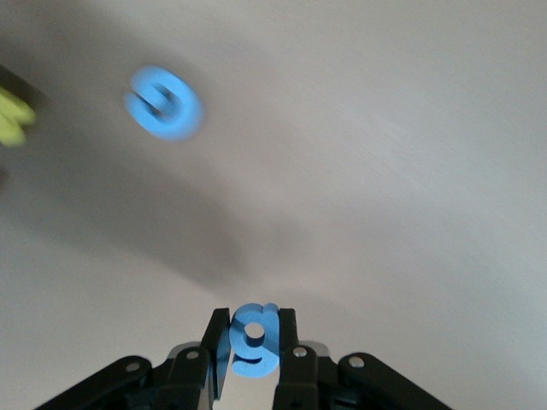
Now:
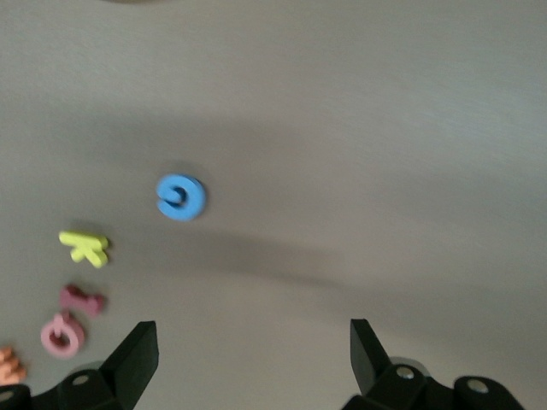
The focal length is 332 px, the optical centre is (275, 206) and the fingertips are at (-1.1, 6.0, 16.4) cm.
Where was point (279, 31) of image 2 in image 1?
out of view
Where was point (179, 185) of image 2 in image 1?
[169, 88]
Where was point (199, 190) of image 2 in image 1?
[195, 108]
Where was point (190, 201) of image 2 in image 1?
[176, 115]
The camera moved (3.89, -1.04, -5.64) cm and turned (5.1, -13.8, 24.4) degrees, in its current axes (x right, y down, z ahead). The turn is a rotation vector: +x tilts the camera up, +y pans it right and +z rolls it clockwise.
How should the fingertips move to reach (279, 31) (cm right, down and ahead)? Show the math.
Match in image 1: out of view, so can't triangulate
Depth ≈ 20.6 cm
Right of the camera = (x - centre x) × depth / focal length = (279 - 275) × 20.6 / 332 = 0.2 cm
Down from the camera = (y - centre y) × depth / focal length = (31 - 206) × 20.6 / 332 = -10.9 cm
Offset = (right, down, depth) - fingertips = (0.2, -10.9, 20.6) - (-1.1, 6.0, 16.4) = (1.3, -16.9, 4.2) cm
Between the fingers? no
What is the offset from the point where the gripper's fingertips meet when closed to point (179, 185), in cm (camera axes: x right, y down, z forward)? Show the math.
Match in image 1: (169, 88)
Lens distortion: small
Without the rotation = (169, 88) rotated by (-5.1, 13.8, -24.4) degrees = (222, 159)
Shift in x = 222 - 179 = 43 px
Pixels from centre = 222 - 275 = -53 px
Depth = (focal length × move right - pixels from centre × move ahead) / shift = (332 × 3.89 - (-53) × (-5.64)) / 43 = (1291.48 - 298.92) / 43 = 992.56 / 43 = 23.1 cm
Right of the camera = (x - centre x) × depth / focal length = (179 - 275) × 23.1 / 332 = -6.7 cm
Down from the camera = (y - centre y) × depth / focal length = (185 - 206) × 23.1 / 332 = -1.5 cm
Offset = (right, down, depth) - fingertips = (-6.7, -1.5, 23.1) - (-1.1, 6.0, 16.4) = (-5.6, -7.5, 6.7) cm
Between the fingers? no
